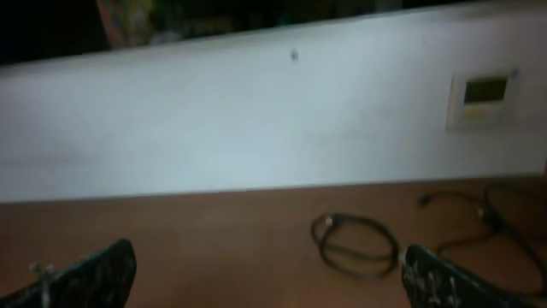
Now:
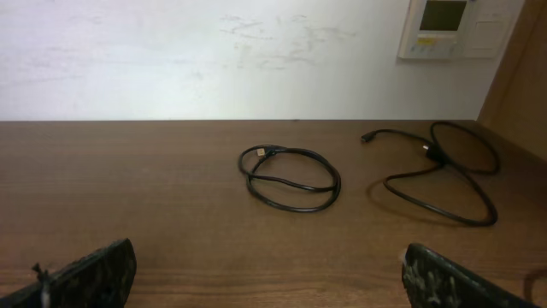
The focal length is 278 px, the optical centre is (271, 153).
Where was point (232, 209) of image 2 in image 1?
[310, 274]
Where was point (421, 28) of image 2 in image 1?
[465, 101]
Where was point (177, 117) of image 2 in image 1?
[255, 185]
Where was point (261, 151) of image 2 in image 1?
[329, 220]
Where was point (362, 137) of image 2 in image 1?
[418, 200]
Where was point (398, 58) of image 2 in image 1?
[447, 126]
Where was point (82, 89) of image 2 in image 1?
[186, 168]
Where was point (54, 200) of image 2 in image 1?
[182, 264]
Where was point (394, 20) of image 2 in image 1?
[438, 96]
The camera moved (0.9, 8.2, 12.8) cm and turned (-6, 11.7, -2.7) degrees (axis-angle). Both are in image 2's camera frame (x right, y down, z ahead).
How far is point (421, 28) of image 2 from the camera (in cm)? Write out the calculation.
Match in image 1: (465, 101)
Lens distortion: small
With the camera's turn undone = (465, 101) rotated by (6, -11.7, 2.7) degrees = (396, 85)
Disparity in y = 85 - 28 = 57 px
Pixels from centre = 85 - 153 = -68 px
Depth = (focal length × move down - pixels from centre × move ahead) / disparity = (278 × 8.2 - (-68) × 12.8) / 57 = (2279.6 - (-870.4)) / 57 = 3150 / 57 = 55.3 cm
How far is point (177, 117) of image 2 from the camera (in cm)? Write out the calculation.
Match in image 1: (255, 185)
Lens distortion: small
With the camera's turn undone = (255, 185) rotated by (6, -11.7, 2.7) degrees = (196, 154)
Disparity in y = 154 - 117 = 37 px
Pixels from centre = 154 - 153 = 1 px
Depth = (focal length × move down - pixels from centre × move ahead) / disparity = (278 × 8.2 - 1 × 12.8) / 37 = (2279.6 - 12.8) / 37 = 2266.8 / 37 = 61.3 cm
